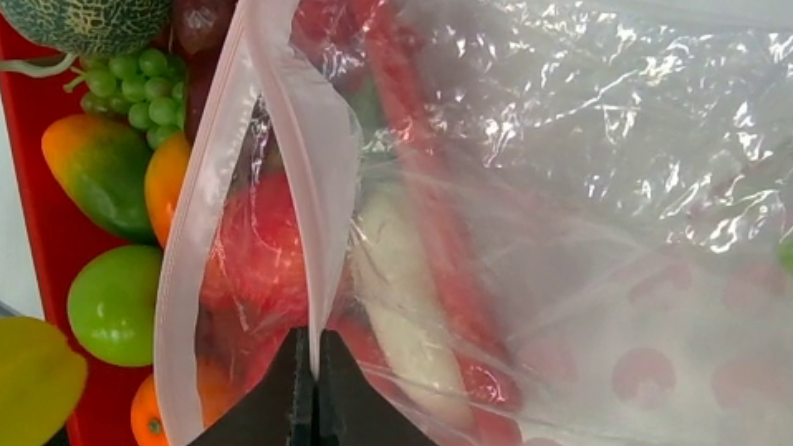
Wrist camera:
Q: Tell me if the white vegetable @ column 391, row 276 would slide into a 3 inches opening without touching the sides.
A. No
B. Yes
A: B
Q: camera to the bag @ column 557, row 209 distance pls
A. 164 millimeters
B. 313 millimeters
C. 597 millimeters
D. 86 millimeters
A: B
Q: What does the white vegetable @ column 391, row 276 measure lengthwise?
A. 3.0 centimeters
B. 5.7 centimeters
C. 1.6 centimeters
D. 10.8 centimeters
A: D
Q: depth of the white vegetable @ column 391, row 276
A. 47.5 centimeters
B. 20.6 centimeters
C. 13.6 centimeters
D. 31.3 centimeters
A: D
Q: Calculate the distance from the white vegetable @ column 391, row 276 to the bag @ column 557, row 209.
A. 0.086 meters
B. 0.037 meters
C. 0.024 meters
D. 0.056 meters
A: A
